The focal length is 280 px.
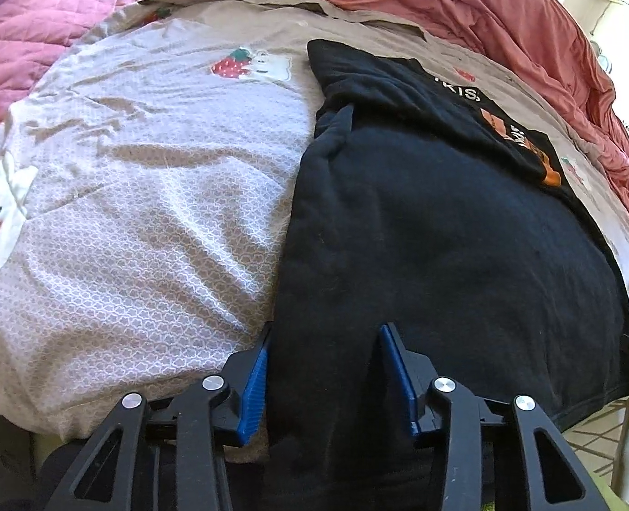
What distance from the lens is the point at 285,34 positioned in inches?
12.26

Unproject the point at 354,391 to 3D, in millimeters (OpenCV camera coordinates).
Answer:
(15, 51, 96)

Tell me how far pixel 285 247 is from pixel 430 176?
118mm

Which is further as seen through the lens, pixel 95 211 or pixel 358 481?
pixel 95 211

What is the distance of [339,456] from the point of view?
84mm

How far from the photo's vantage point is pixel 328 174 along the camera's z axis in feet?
0.489

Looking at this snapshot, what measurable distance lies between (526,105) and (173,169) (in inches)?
28.73

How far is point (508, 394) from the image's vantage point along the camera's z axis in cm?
10.4

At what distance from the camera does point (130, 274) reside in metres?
0.104

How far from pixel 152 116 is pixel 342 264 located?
189 millimetres

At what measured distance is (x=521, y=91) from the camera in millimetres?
467

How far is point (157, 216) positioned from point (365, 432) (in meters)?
0.134

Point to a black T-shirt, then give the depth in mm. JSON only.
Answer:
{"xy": [442, 228], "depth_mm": 149}

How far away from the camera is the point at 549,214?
0.215 metres

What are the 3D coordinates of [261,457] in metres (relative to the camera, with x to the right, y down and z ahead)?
(-0.022, 0.078, 0.087)

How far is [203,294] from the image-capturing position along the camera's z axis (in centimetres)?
10.7

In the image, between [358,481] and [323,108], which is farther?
[323,108]

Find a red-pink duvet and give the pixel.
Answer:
(487, 14)

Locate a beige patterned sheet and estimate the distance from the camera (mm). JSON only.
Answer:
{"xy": [145, 210], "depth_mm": 124}
